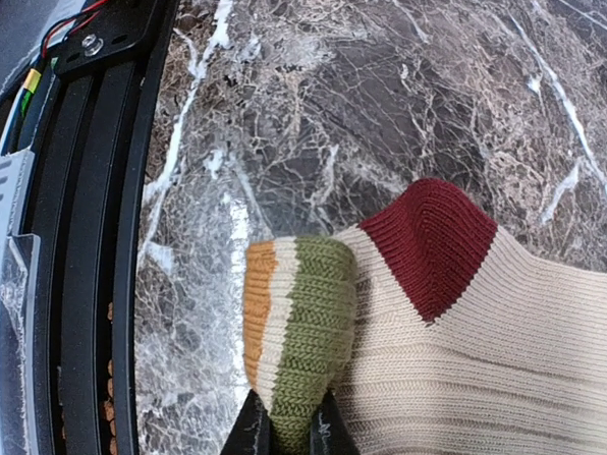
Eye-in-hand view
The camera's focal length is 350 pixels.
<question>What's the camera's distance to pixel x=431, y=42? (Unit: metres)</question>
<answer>The camera is 0.135 metres from pixel x=431, y=42.</answer>
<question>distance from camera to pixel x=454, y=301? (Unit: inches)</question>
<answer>3.7 inches, roughly.</answer>
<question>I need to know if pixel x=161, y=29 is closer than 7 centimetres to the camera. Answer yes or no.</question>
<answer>No.</answer>
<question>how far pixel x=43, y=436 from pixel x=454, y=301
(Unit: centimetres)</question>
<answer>~17.6 centimetres</answer>
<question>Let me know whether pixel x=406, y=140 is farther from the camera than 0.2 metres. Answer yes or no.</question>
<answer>No.</answer>
